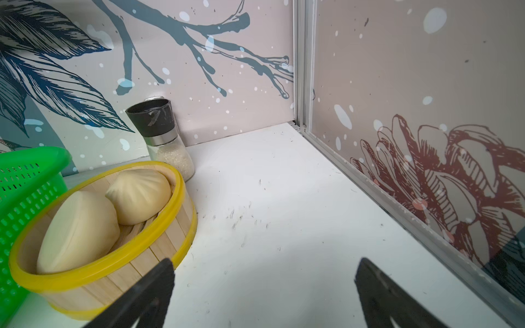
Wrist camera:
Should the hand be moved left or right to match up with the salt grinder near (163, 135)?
Looks like left.
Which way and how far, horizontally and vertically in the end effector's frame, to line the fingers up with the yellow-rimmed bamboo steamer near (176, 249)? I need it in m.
Shift 0.100 m to the left and 0.088 m down.
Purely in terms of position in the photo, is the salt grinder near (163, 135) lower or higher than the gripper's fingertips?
In the photo, the salt grinder near (163, 135) appears higher than the gripper's fingertips.
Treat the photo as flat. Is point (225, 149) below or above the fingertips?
Point (225, 149) appears above the fingertips in the photo.
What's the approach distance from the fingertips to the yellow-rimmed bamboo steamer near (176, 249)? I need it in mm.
Roughly 82 mm ahead of the tips.
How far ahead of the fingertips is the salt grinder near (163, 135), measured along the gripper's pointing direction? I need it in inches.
The salt grinder near (163, 135): 8.1 in.
